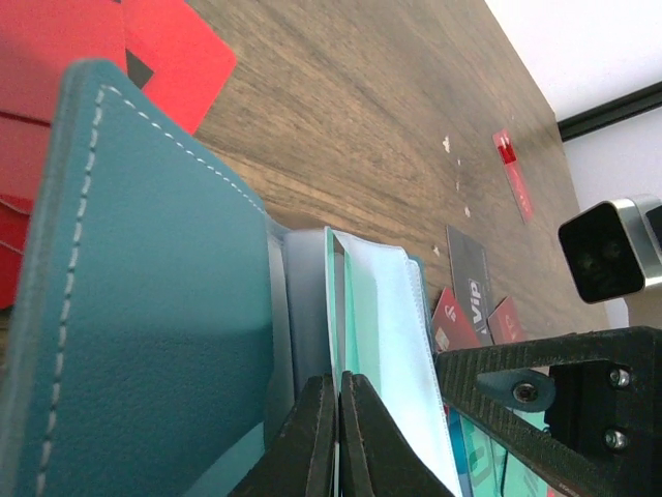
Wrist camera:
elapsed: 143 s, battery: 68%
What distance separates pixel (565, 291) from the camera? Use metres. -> 0.421 m
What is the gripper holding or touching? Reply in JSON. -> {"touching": "teal wallet-like item with pale stitching"}
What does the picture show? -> A black gripper reaches to an open teal wallet-like item with pale stitching on a wooden surface, with red and grey cards around it.
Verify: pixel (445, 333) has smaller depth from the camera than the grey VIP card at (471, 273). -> yes
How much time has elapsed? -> The elapsed time is 143 s.
